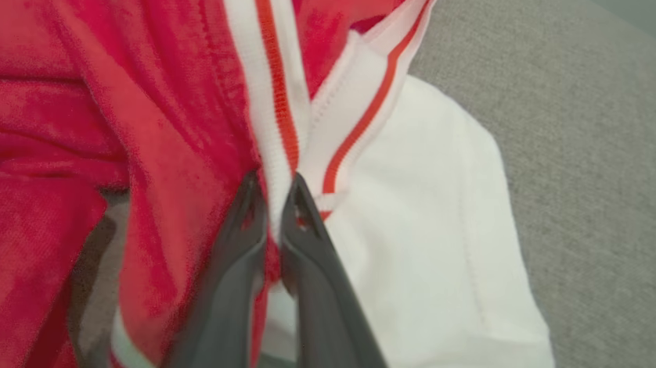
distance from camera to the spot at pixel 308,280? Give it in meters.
0.073 m, roughly.

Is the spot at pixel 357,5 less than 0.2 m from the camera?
yes

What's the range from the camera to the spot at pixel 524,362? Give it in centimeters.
I'd estimate 11.1 cm.

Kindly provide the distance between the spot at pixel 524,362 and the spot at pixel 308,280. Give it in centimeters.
Estimated: 7.2 cm.

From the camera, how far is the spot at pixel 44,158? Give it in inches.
About 3.6 in.

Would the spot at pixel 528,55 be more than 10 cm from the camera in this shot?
yes

